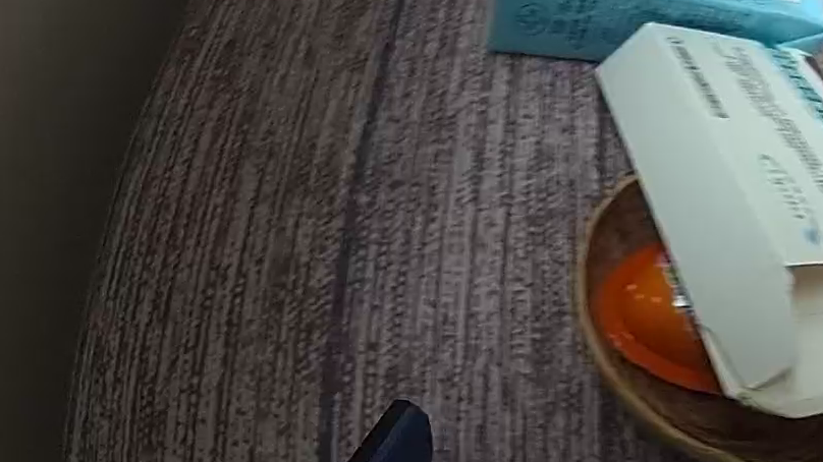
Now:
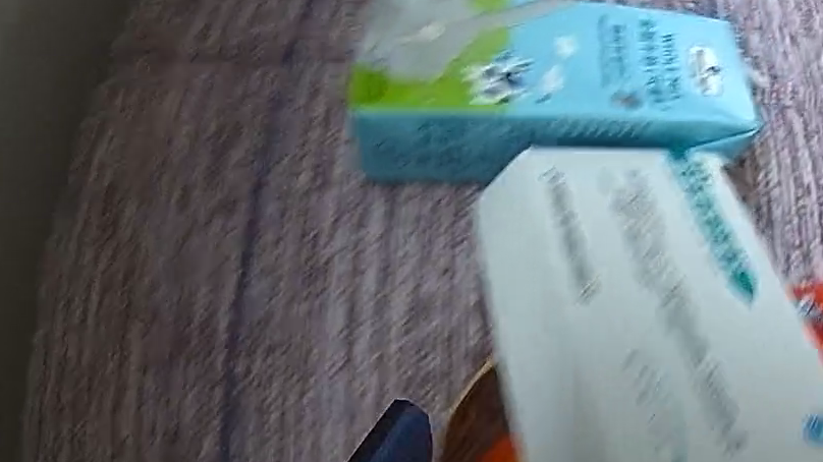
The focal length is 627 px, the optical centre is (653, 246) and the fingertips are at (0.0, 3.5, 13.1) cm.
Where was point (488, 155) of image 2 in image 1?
[611, 30]
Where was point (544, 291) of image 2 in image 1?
[682, 108]
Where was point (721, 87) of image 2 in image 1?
out of view
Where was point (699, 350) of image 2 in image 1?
[814, 163]
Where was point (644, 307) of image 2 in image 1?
[765, 128]
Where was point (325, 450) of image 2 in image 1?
[450, 274]
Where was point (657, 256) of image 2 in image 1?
[769, 101]
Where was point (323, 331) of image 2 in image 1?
[450, 170]
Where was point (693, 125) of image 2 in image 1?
[782, 20]
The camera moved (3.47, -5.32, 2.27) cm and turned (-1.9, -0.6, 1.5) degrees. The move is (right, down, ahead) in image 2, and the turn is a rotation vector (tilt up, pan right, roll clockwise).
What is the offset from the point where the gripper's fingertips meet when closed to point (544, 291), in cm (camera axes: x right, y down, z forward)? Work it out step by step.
Match in image 1: (682, 108)
Lens distortion: small
Corrected for the turn = (682, 108) rotated by (1.9, 0.6, -1.5) degrees = (685, 85)
Parallax in y = 85 - 291 = -206 px
Pixels from centre = 85 - 246 = -161 px
Depth = (focal length * move down - pixels from centre * move ahead) / parallax = (627 * (-5.32) - (-161) * 2.27) / (-206) = (-3335.64 - (-365.47)) / (-206) = -2970.17 / (-206) = 14.4 cm
Right of the camera = (x - centre x) * depth / focal length = (544 - 653) * 14.4 / 627 = -2.5 cm
Down from the camera = (y - centre y) * depth / focal length = (291 - 246) * 14.4 / 627 = 1.0 cm
Offset = (right, down, depth) - fingertips = (-2.5, 1.0, 14.4) - (0.0, 3.5, 13.1) = (-2.5, -2.5, 1.3) cm
Is that point where the fingertips would close? no
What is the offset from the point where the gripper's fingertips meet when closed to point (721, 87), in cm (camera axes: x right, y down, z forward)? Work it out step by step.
Match in image 1: out of view, so can't triangulate
Depth: about 19.5 cm
Right of the camera: about 2.2 cm
Down from the camera: about -5.1 cm
Offset = (right, down, depth) - fingertips = (2.2, -5.1, 19.5) - (0.0, 3.5, 13.1) = (2.2, -8.6, 6.4) cm
Is that point where the fingertips would close? no
